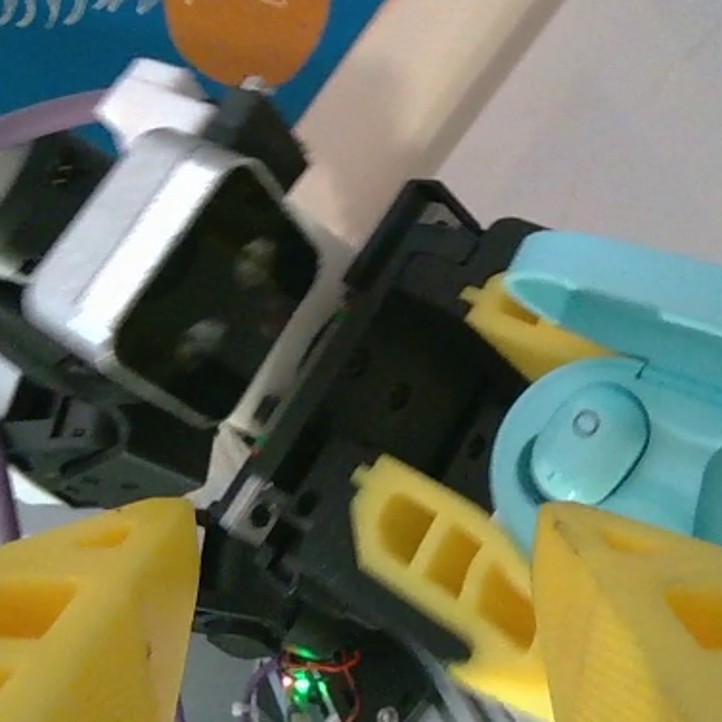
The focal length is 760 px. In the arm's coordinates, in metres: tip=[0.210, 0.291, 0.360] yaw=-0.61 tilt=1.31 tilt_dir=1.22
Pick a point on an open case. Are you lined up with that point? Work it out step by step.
Open case: pixel (703, 420)
Spot straight below the gripper: right of the image
Gap right in the image ≈ 0.032 m, ignoring height (the point only appears left of the landing spot because of the viewpoint)
Gap up in the image ≈ 0.022 m
Image right, in the arm's axes = (cos(yaw), sin(yaw)) = (cos(-0.61), sin(-0.61)) = (0.820, -0.573)
Image up, in the arm's axes = (-sin(yaw), cos(yaw)) = (0.573, 0.820)
Move = gap right · image right + gap up · image up = 0.032 · (0.820, -0.573) + 0.022 · (0.573, 0.820) = (0.039, 0.000) m
Goal = tip + move = (0.210, 0.291) + (0.039, 0.000) = (0.249, 0.291) m
Distance to move = √(0.039² + 0.000²) = 0.039 m
Lined up (within 0.02 m)? 0.039 ≥ 0.02, so no
